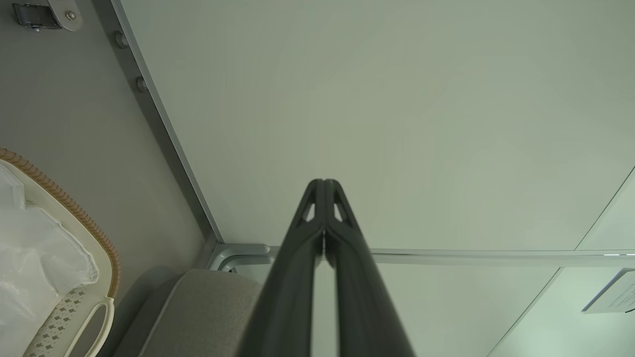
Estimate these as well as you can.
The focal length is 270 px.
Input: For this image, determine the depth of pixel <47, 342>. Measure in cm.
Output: 35 centimetres
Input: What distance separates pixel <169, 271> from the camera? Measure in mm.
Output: 749 millimetres
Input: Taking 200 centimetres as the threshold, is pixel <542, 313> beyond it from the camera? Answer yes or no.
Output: no
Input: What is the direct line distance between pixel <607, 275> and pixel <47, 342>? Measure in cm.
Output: 147 centimetres
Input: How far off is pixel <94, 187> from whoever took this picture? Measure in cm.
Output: 52 centimetres
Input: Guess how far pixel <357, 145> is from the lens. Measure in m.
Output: 0.62 metres
